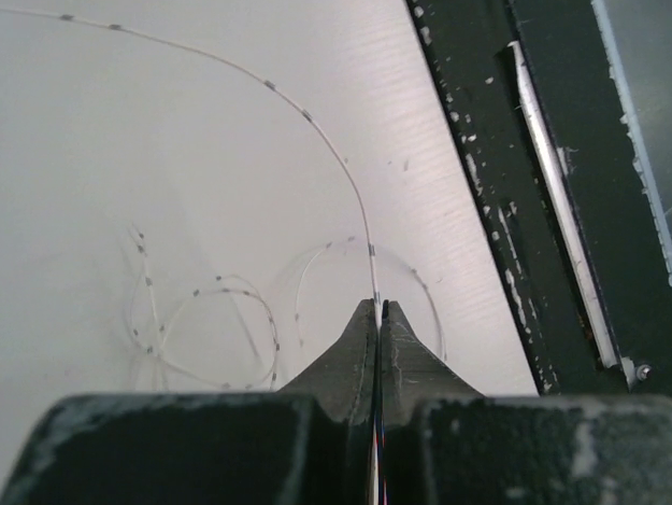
The segment joining point <453, 185> and the black base rail at pixel <508, 210> has a length of 42 mm.
When the black base rail at pixel <508, 210> and point <291, 454> are compared by distance to the camera, the closer is point <291, 454>.
Point <183, 205> lies at a distance from point <185, 45> of about 89 mm.
The camera is separated from point <185, 45> by 268 mm.
